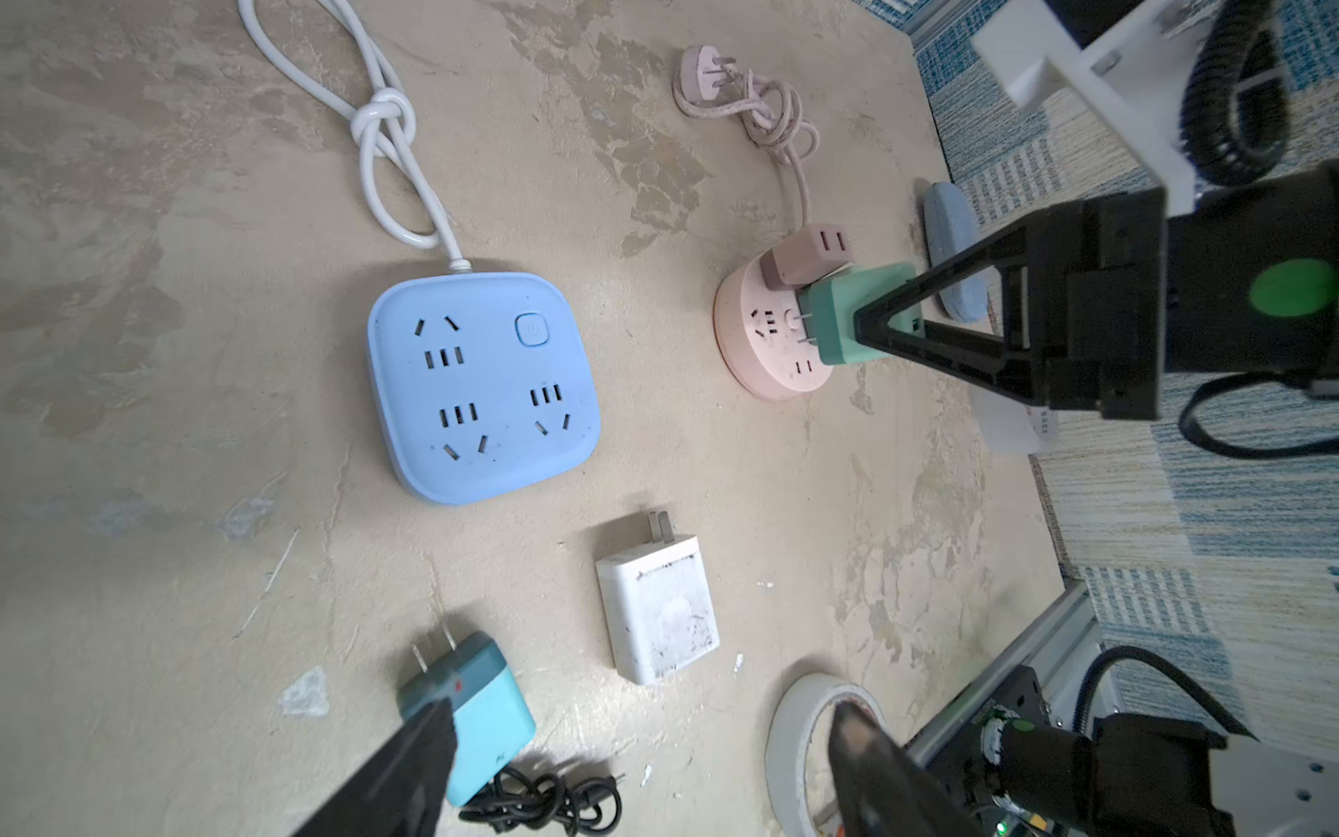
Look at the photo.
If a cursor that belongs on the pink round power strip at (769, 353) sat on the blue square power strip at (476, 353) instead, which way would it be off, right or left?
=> left
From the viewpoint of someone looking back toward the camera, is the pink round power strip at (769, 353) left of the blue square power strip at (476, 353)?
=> yes
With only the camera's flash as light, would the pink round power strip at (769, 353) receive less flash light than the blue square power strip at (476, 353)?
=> yes
